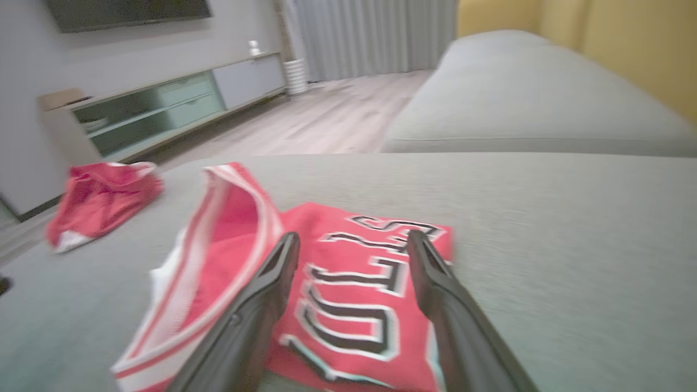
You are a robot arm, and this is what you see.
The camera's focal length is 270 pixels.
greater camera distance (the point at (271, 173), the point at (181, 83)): point at (181, 83)
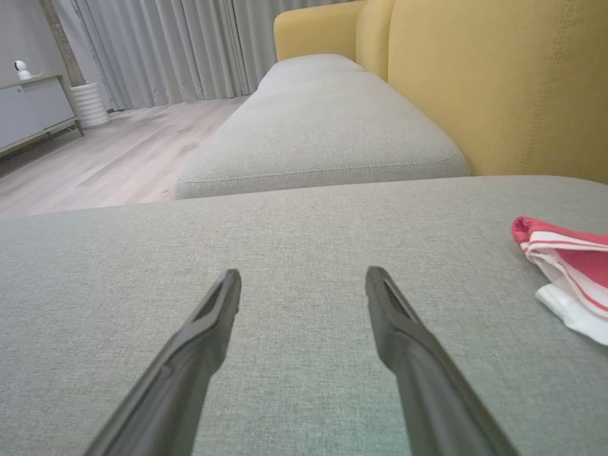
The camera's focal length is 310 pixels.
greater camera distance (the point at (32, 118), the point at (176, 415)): point at (32, 118)
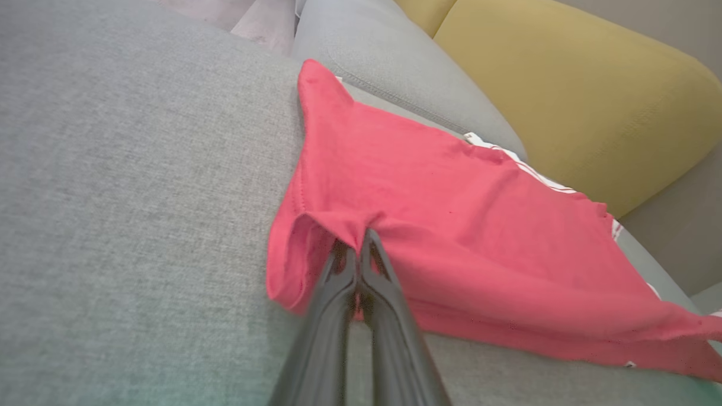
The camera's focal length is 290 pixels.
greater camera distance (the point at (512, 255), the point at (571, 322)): point at (512, 255)
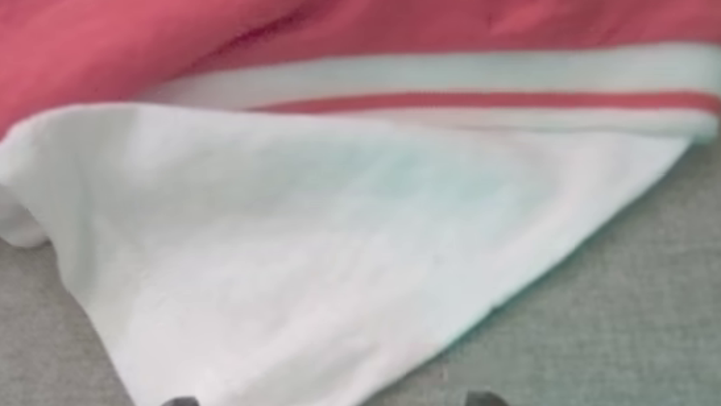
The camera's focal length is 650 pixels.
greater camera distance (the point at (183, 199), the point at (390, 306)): point at (183, 199)
